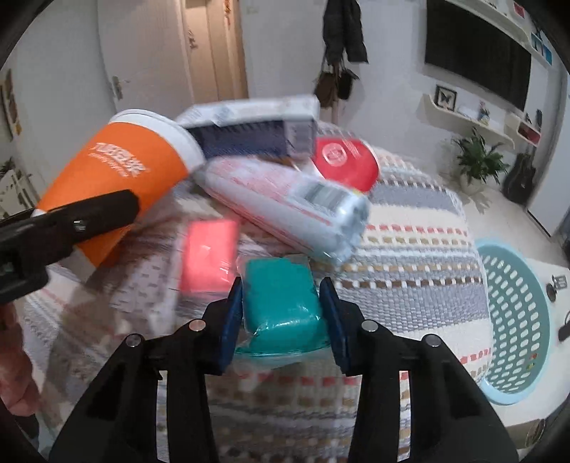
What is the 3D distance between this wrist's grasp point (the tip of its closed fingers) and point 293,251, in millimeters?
42

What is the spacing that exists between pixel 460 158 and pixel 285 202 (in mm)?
1911

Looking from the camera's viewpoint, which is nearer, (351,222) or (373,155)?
(351,222)

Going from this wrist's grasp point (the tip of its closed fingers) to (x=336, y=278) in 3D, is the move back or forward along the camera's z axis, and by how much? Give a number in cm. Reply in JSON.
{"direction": "forward", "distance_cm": 2.9}

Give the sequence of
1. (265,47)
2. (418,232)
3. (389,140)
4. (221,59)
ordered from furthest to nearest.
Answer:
(221,59)
(389,140)
(265,47)
(418,232)

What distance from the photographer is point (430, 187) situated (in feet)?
0.734

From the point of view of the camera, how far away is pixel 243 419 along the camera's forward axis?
0.094 meters

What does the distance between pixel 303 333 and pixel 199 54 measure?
3406 millimetres

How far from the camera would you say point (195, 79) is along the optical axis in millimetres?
1953

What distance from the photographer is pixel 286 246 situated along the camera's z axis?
6.65 inches

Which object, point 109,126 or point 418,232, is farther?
point 418,232

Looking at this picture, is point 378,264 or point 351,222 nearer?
point 351,222

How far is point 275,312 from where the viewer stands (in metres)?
0.094

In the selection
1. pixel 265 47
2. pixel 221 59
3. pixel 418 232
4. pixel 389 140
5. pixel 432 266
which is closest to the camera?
pixel 432 266

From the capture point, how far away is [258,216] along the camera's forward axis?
0.152 metres

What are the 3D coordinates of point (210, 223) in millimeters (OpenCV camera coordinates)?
(-57, -7, 164)

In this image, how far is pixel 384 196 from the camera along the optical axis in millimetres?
214

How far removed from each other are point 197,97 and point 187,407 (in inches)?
111.24

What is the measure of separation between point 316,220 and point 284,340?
0.066 m

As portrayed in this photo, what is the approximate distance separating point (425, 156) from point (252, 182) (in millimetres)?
1961

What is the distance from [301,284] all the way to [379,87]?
1.750 m

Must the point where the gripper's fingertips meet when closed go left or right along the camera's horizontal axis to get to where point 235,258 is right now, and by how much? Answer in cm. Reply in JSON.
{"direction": "left", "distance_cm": 3.5}

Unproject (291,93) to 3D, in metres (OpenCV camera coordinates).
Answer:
(0.051, -1.103, 1.493)

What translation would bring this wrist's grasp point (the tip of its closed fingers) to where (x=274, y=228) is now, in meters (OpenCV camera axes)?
(-0.008, -0.039, 0.017)

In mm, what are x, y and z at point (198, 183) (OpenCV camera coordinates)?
(-85, -48, 202)

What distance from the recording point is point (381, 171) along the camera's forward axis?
0.246 m

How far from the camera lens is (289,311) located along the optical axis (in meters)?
0.095
